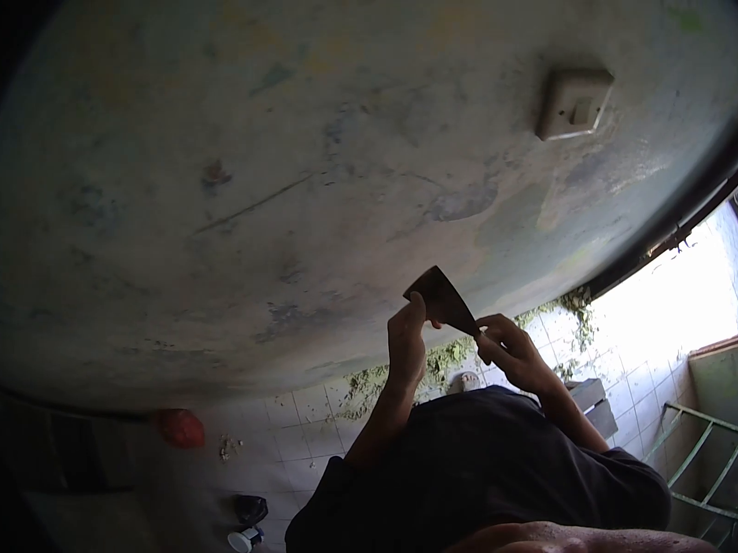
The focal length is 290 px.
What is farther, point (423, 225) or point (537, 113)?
point (423, 225)

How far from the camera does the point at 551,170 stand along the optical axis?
0.271 metres

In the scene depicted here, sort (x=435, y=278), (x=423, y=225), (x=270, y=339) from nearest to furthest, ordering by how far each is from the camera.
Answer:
(x=423, y=225), (x=435, y=278), (x=270, y=339)

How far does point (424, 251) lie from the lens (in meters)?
0.395

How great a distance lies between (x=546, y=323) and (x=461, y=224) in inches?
54.12

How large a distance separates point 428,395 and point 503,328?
3.882 feet

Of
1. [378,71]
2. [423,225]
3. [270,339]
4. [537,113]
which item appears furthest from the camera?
[270,339]

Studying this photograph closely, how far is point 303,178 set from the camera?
0.698ft

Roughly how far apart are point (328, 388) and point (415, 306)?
131.1cm

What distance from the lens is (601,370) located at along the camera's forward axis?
45.95 inches

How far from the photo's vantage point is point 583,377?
1.191 meters

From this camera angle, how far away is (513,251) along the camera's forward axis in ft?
1.580

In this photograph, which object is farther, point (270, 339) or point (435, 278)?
point (270, 339)

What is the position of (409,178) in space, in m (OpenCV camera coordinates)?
(0.036, -0.089, 0.247)

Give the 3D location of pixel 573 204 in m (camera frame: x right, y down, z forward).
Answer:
(0.330, -0.120, 0.365)

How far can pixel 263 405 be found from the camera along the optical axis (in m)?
1.587

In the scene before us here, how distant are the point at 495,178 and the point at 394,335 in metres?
0.250

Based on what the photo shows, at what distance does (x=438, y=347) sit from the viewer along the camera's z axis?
1.472m

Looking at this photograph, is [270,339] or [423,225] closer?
[423,225]

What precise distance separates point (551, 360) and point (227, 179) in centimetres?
165.5

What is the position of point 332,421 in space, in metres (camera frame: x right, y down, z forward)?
(-0.220, 0.816, 1.448)

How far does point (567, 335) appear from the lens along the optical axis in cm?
129.8

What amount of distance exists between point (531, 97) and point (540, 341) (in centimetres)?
152.4
